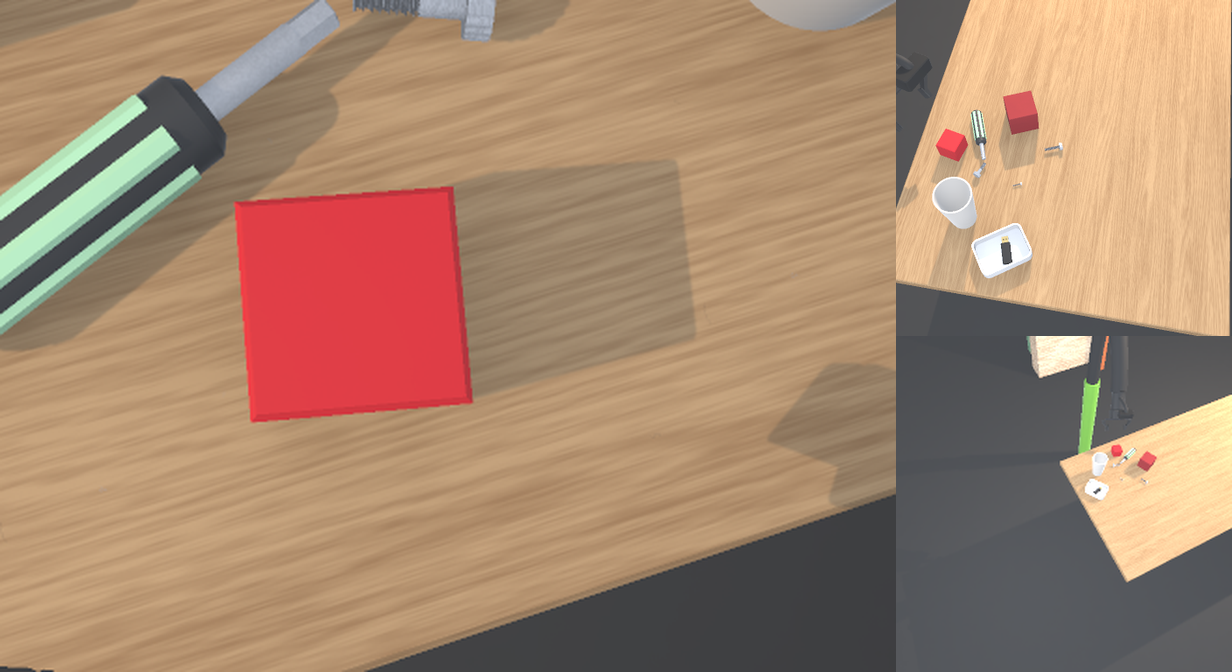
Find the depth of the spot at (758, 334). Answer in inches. Estimated at 8.9 in.
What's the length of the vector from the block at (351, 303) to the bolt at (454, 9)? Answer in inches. Around 3.2 in, point to point.
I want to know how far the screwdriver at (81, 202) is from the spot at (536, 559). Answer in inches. Approximately 4.9 in.
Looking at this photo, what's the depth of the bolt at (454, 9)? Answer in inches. About 8.5 in.
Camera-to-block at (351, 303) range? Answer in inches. I'd say 6.9 in.
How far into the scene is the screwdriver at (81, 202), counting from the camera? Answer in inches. Roughly 7.5 in from the viewpoint.
